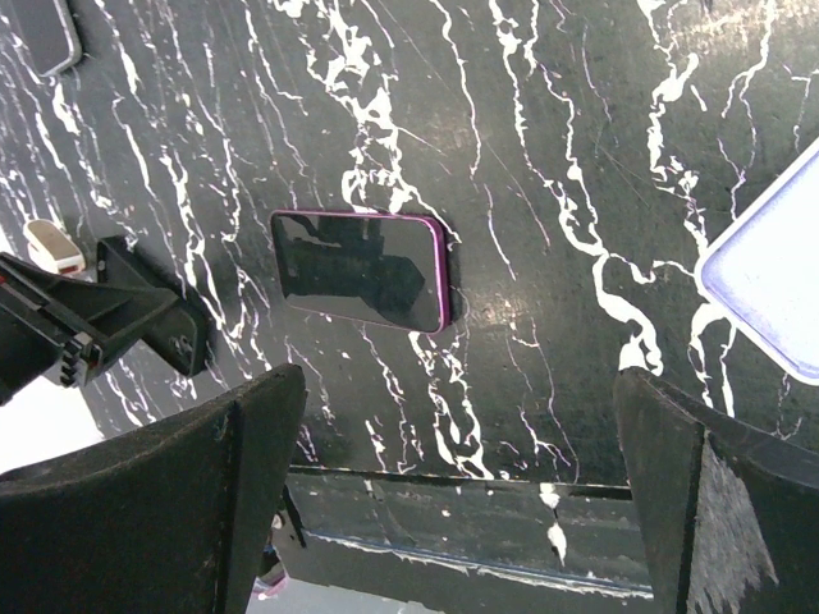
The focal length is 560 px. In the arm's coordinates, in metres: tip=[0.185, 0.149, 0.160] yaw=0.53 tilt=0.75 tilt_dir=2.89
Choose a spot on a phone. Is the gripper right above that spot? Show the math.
Phone: at (362, 262)
Going straight down, the gripper lands at: (634, 255)
Gap right in the image ≈ -0.171 m
Gap up in the image ≈ -0.029 m
Image right, in the arm's axes = (cos(yaw), sin(yaw)) = (cos(0.53), sin(0.53)) = (0.863, 0.506)
Image up, in the arm's axes = (-sin(yaw), cos(yaw)) = (-0.506, 0.863)
Move = gap right × image right + gap up × image up = -0.171 × (0.863, 0.506) + (-0.029) × (-0.506, 0.863) = (-0.133, -0.112) m
Target = tip + move = (0.185, 0.149) + (-0.133, -0.112) = (0.052, 0.037) m
Length of the move = √((-0.133)² + (-0.112)²) = 0.174 m
Lined up (within 0.02 m)? 0.174 ≥ 0.02, so no
